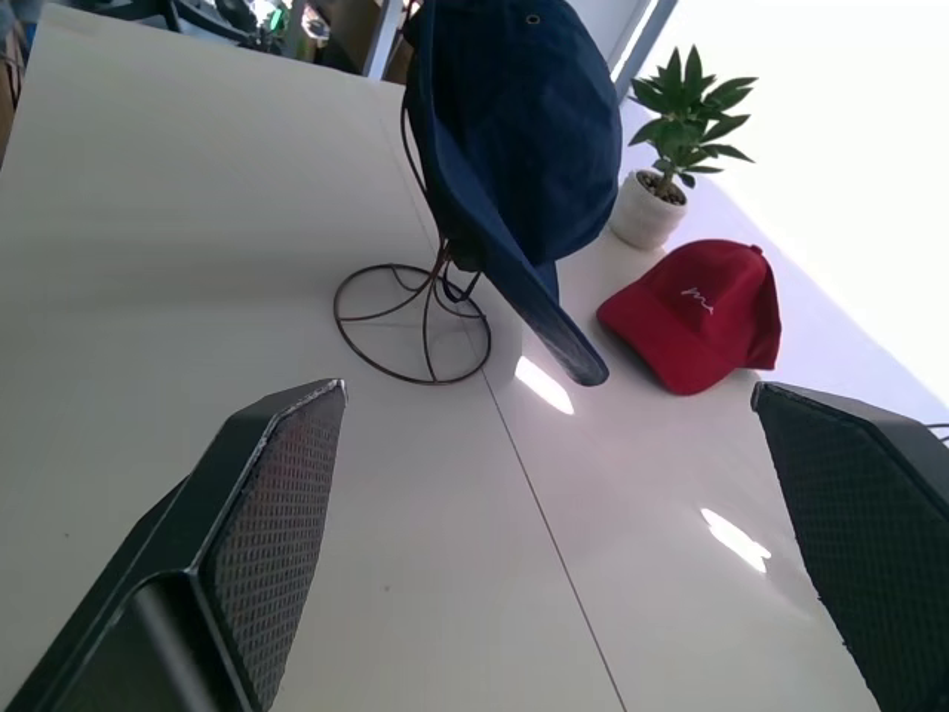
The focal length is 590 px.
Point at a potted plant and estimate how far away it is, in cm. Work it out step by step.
Position in the image: (690, 126)
Edges: (673, 231), (701, 59)
Apparent size = √((701 - 673)² + (231 - 59)²) = 174 px
Real size ≈ 22.9 cm
Depth = focal length × real size / apparent size = 590 × 22.9 / 174 = 77.6 cm
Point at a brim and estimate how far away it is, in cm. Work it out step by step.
Position in the image: (687, 367)
Edges: (609, 298), (711, 385)
Apparent size = √((711 - 609)² + (385 - 298)²) = 134 px
Real size ≈ 15.5 cm
Depth = focal length × real size / apparent size = 590 × 15.5 / 134 = 68.2 cm
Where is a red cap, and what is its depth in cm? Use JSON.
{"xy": [700, 318], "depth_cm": 67.6}
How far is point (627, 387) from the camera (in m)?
0.619
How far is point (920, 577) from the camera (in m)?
0.065
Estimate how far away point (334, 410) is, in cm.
9.8
